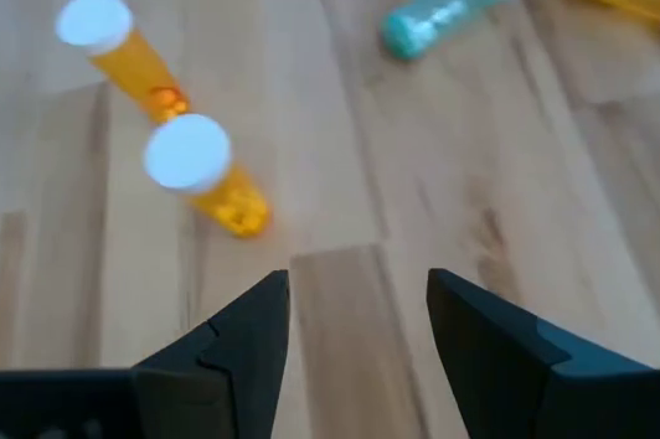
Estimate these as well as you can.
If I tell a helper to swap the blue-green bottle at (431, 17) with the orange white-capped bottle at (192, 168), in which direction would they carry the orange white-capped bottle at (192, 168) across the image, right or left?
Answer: right
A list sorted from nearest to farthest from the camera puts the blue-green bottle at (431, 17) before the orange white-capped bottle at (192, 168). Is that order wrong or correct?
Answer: wrong
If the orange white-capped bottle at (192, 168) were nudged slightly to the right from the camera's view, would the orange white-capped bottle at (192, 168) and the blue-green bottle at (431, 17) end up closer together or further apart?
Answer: closer together
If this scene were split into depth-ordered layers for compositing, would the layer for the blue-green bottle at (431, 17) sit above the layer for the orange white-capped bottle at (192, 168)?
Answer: no
